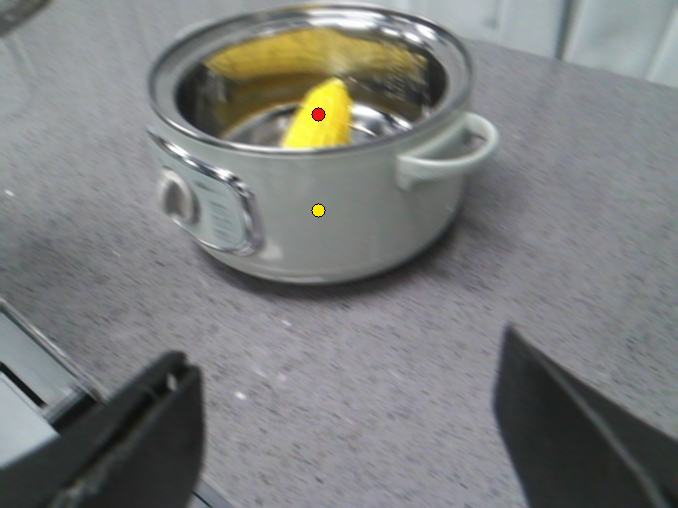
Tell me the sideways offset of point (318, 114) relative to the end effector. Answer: Left 2 cm.
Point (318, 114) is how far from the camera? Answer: 42 cm.
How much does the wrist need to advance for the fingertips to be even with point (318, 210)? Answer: 22 cm.
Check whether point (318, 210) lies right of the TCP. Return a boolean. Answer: False
